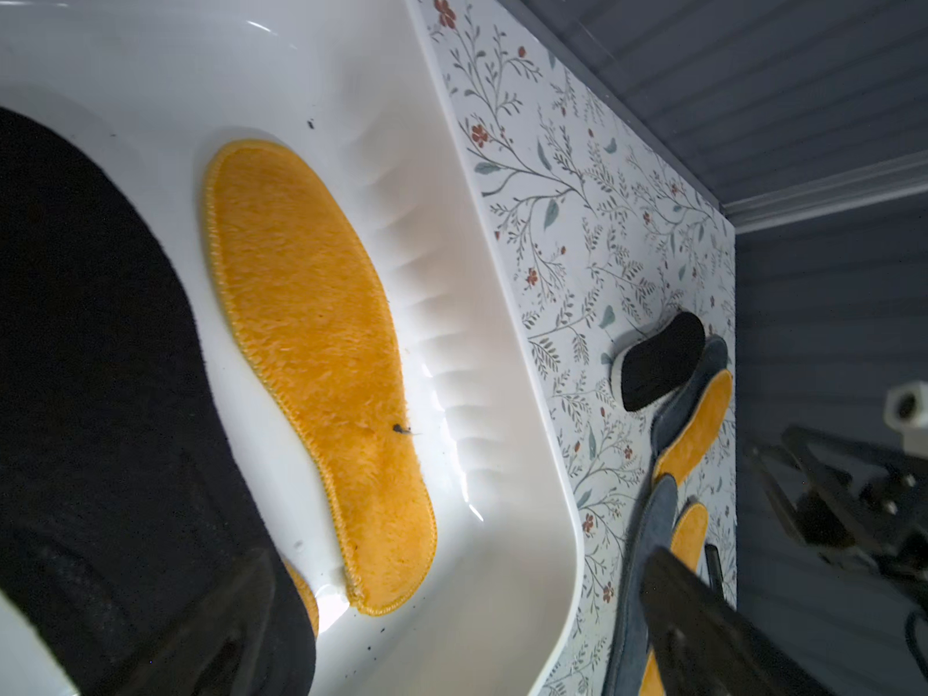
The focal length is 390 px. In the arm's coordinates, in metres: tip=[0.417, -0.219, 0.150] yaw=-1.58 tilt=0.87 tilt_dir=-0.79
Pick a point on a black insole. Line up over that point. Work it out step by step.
Black insole: at (66, 450)
Where the gripper would land: (291, 481)
Offset right in the image ≈ -0.077 m
Offset up in the image ≈ 0.023 m
Image right, in the arm's axes = (cos(yaw), sin(yaw)) = (cos(-1.58), sin(-1.58)) = (-0.009, -1.000)
Image up, in the arm's axes = (-sin(yaw), cos(yaw)) = (1.000, -0.009)
Move = offset right × image right + offset up × image up = -0.077 × (-0.009, -1.000) + 0.023 × (1.000, -0.009) = (0.024, 0.077) m
New position = tip + move = (0.417, -0.219) + (0.024, 0.077) = (0.441, -0.142) m
Length of the move = √(0.024² + 0.077²) = 0.081 m
Lined up to begin with (within 0.02 m)? 0.081 ≥ 0.02, so no
